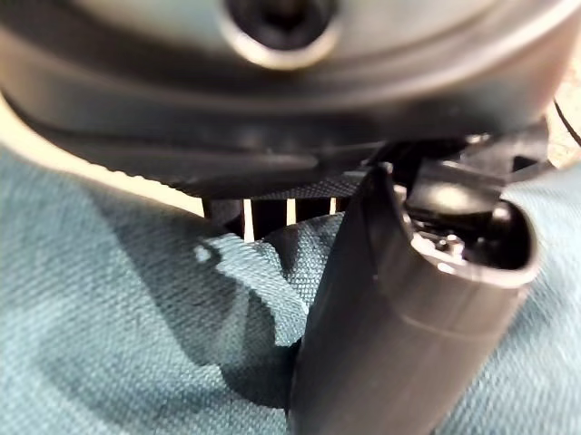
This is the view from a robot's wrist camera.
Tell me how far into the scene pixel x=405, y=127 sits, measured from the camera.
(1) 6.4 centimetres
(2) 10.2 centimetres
1
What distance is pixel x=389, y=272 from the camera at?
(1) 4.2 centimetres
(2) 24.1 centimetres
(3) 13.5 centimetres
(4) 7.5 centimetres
4
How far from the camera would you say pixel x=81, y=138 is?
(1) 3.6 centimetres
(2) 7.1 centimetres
2
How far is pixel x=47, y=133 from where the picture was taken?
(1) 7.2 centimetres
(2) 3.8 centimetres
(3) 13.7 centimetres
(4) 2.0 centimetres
1
